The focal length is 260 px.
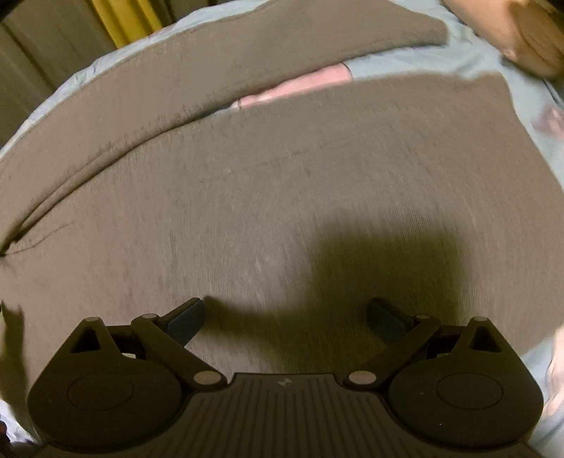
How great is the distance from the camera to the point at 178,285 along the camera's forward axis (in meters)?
0.14

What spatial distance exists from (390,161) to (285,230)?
80mm

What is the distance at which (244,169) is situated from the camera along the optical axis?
0.17m

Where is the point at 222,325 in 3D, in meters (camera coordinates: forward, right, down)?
(0.133, -0.033, 0.048)

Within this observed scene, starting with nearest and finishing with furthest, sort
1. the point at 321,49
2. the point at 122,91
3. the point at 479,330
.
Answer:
the point at 479,330 < the point at 321,49 < the point at 122,91

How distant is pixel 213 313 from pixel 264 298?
0.03 metres

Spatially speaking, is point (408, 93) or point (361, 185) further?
point (408, 93)

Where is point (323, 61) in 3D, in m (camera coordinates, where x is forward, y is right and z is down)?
(0.195, 0.035, -0.156)

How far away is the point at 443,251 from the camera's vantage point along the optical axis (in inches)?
5.02

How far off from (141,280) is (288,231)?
98mm

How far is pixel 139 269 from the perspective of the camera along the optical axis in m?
0.15

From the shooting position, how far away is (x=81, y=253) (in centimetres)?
15.9

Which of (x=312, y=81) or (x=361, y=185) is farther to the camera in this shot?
(x=312, y=81)

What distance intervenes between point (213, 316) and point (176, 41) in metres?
0.36

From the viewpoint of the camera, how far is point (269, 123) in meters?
0.18

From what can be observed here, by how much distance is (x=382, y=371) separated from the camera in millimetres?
57

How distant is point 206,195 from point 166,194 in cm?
3.2

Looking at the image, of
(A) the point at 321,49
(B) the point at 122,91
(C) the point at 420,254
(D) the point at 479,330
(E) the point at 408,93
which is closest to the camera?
(D) the point at 479,330

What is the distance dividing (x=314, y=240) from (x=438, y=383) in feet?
0.34

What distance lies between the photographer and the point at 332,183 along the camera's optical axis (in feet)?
0.51

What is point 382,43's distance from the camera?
19.7 cm

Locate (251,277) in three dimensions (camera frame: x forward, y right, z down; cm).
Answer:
(14.0, -1.8, 2.2)

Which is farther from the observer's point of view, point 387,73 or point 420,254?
point 387,73
